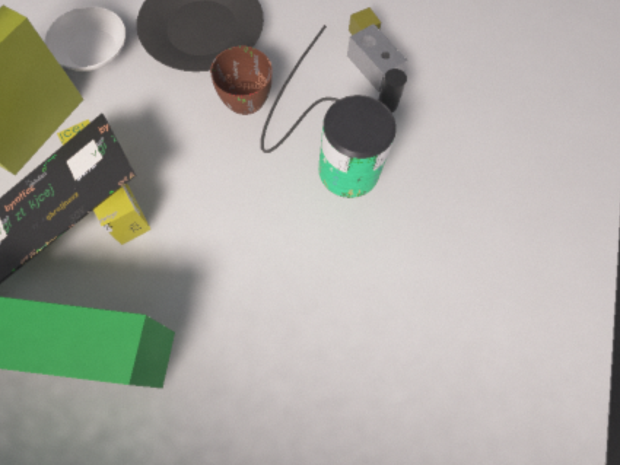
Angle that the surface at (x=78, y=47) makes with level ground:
1 deg
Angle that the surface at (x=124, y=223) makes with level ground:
89 deg
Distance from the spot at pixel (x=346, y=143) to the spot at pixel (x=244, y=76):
216 mm
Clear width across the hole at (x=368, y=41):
19 mm
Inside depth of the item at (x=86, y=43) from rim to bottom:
23 mm
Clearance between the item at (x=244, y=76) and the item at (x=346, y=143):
91 mm
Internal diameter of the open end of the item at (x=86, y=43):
96 mm
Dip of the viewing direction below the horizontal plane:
71 deg
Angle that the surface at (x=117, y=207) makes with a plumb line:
89 deg
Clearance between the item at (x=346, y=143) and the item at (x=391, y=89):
59 mm
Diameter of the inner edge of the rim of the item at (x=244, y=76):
69 mm
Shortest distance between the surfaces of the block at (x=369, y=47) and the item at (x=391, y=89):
8 mm
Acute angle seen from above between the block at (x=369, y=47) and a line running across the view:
55 deg
